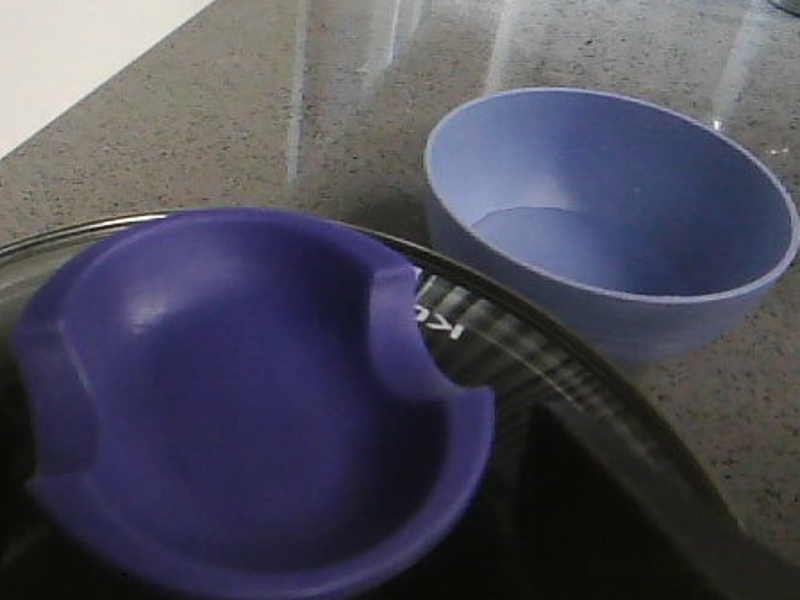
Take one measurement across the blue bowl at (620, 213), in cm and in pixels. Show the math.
True span ≈ 14.5 cm
Edges: (453, 112), (757, 302)
Span in the image = √((757 - 453)² + (302 - 112)²) = 358 px
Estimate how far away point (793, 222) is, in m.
0.34
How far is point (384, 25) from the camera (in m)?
0.62
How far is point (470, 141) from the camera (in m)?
0.41
